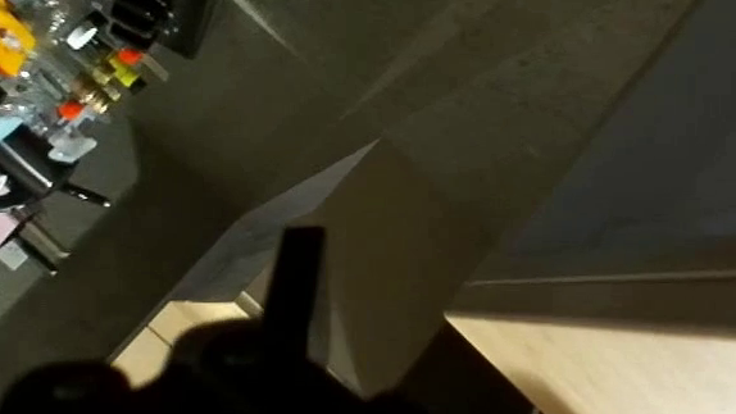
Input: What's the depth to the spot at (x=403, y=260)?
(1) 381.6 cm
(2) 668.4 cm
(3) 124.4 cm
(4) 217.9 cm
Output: (3) 124.4 cm
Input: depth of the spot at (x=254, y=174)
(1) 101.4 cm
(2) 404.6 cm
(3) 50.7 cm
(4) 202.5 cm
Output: (4) 202.5 cm
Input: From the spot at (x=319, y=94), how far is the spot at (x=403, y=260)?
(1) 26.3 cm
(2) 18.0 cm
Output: (1) 26.3 cm
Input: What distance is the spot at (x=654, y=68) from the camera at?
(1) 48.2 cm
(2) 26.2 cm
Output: (1) 48.2 cm
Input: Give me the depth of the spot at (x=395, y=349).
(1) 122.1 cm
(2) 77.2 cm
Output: (1) 122.1 cm
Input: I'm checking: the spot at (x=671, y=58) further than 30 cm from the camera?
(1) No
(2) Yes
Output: (2) Yes
